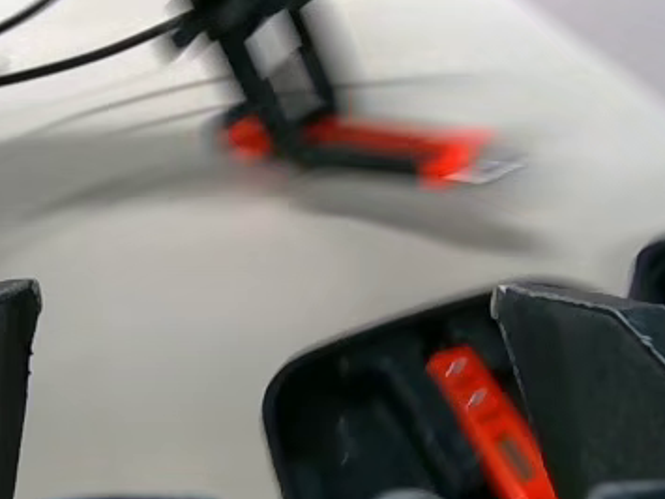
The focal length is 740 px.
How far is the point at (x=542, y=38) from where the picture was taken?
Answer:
Looking through the camera, the point at (x=542, y=38) is about 0.480 m away.
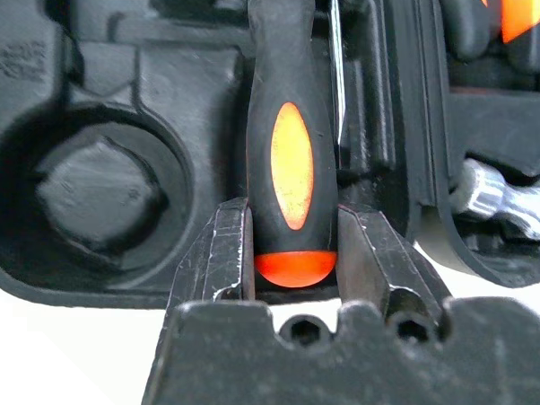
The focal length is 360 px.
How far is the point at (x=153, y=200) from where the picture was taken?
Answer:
Looking through the camera, the point at (x=153, y=200) is about 0.111 m away.
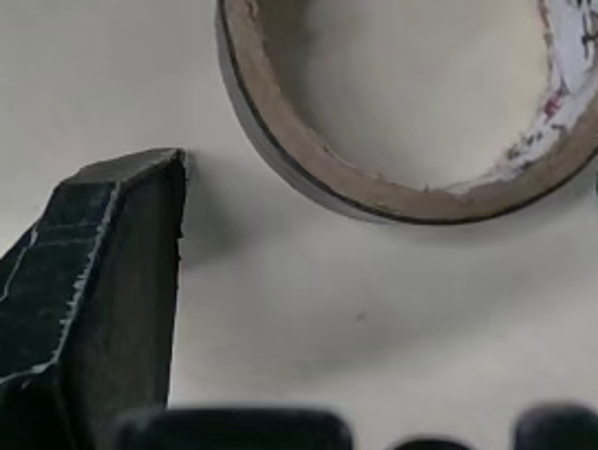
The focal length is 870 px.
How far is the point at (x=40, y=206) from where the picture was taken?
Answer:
Looking through the camera, the point at (x=40, y=206) is about 0.109 m away.
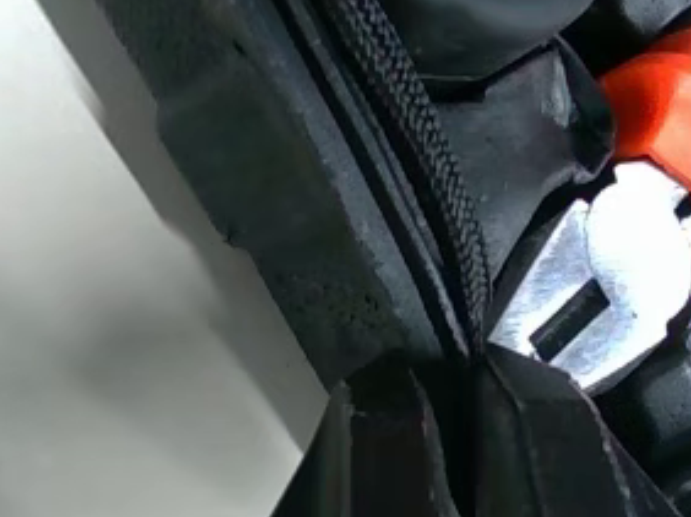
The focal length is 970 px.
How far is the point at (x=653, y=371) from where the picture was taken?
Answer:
Looking through the camera, the point at (x=653, y=371) is about 0.130 m away.
